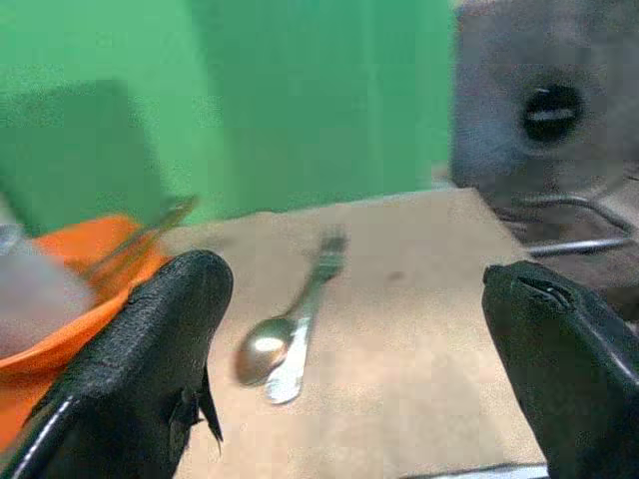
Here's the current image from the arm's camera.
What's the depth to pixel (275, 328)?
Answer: About 12.4 inches.
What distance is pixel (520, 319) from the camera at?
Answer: I'd estimate 3.3 inches.
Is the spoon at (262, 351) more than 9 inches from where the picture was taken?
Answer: yes
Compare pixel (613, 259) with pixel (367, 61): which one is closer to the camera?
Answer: Pixel (367, 61) is the nearer one.
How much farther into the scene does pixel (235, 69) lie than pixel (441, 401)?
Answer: 6.7 inches, approximately.
